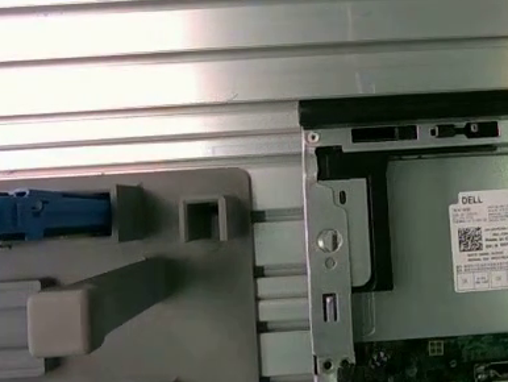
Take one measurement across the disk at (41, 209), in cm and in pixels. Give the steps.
Actual size: about 2.4 cm
Endpoints: (41, 190), (43, 239)
Apparent size = sqrt((43 - 41)^2 + (239 - 190)^2) = 49 px
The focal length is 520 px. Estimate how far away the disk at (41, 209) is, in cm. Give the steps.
Distance from the camera = focal length * actual size / apparent size = 520 * 2.4 / 49 = 25.5 cm
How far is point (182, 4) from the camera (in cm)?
38.0
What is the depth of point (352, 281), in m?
0.209
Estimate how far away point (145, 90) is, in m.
0.378
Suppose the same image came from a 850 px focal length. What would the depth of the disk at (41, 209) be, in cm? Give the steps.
Distance from the camera = focal length * actual size / apparent size = 850 * 2.4 / 49 = 41.6 cm
